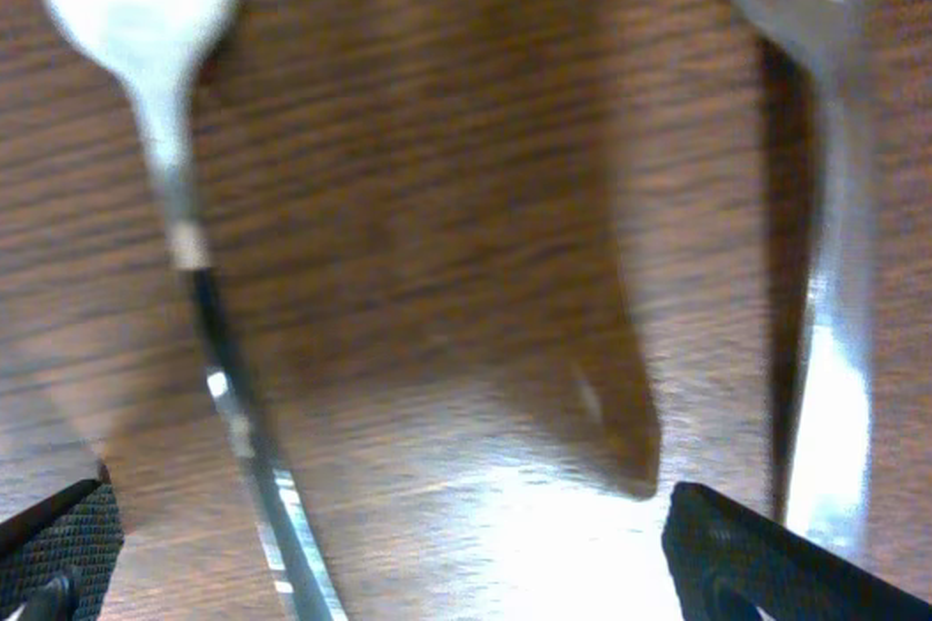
Depth of the spoon seen at (145, 29) from the viewer? Roughly is fine.
8 cm
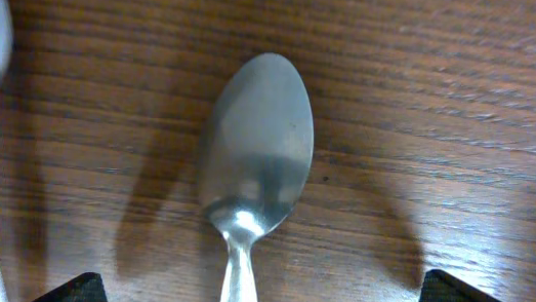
Depth of the spoon seen at (258, 136) from the viewer? Roughly is fine.
8 cm
